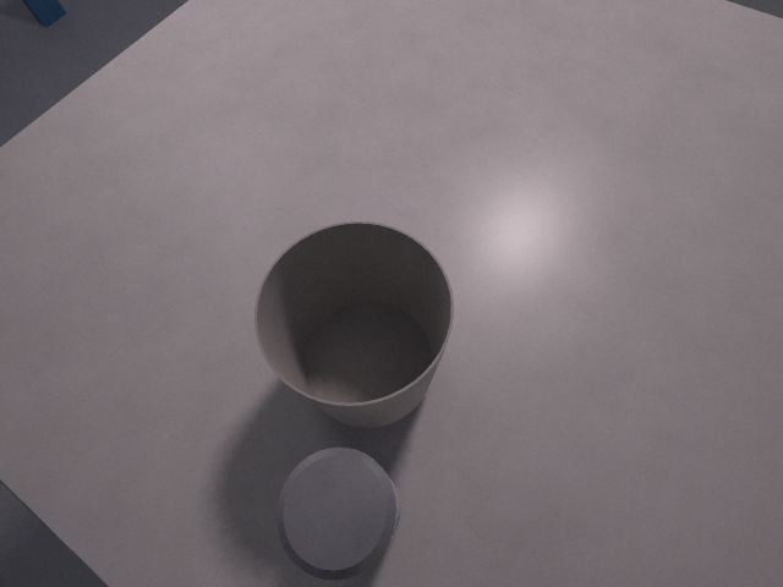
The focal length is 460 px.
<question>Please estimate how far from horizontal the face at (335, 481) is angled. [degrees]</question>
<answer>0</answer>
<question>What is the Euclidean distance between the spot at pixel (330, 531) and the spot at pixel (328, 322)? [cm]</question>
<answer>19.4</answer>
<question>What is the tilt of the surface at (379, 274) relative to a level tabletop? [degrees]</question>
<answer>87</answer>
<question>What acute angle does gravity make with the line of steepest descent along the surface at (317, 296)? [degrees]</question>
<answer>3</answer>
